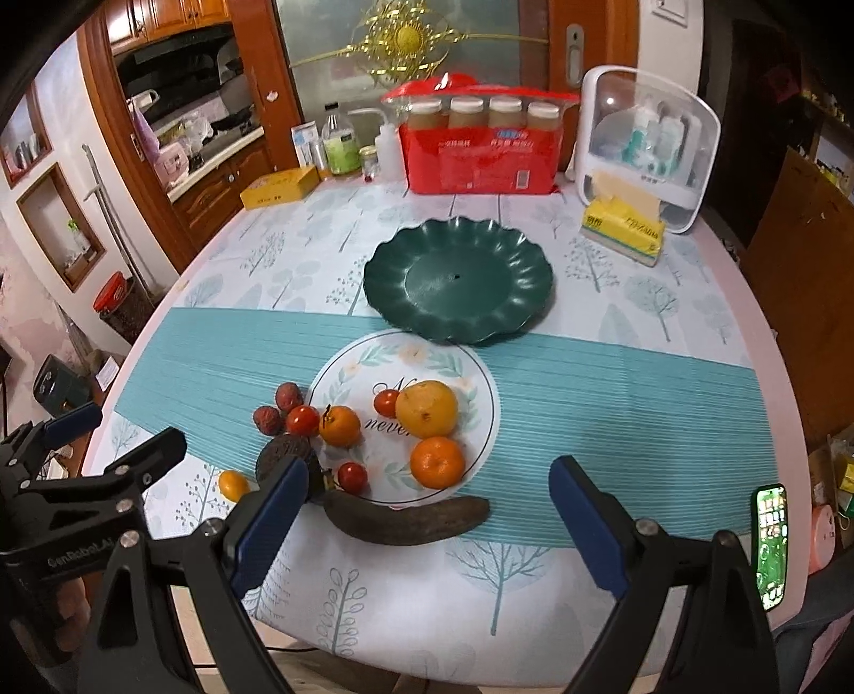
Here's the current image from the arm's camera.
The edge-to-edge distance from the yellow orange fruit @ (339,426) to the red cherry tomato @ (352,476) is 1.8 centimetres.
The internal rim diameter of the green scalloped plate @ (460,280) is 21.9 centimetres.
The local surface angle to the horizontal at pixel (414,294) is 1 deg.
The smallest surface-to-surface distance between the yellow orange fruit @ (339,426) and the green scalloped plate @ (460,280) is 11.1 centimetres.
